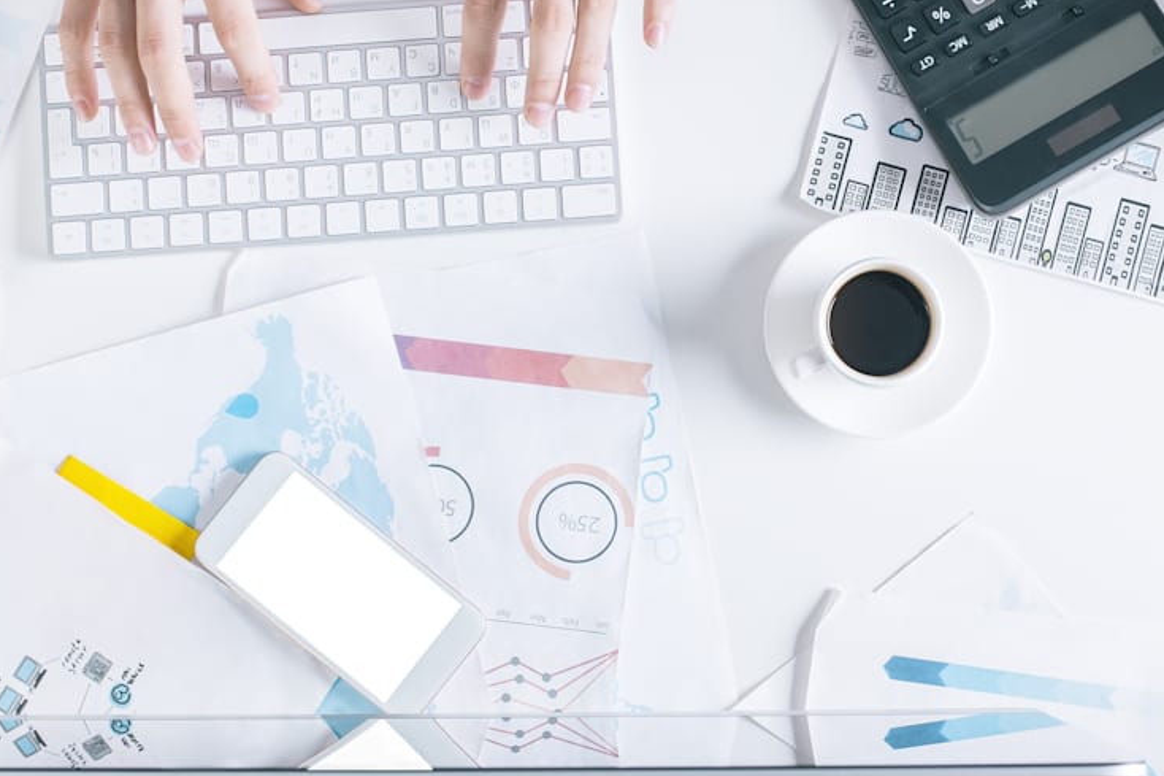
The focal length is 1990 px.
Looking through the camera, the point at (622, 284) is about 0.996 m away.
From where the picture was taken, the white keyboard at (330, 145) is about 0.996 m away.
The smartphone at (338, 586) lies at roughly 0.960 m from the camera.
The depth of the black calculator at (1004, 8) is 1.004 m.
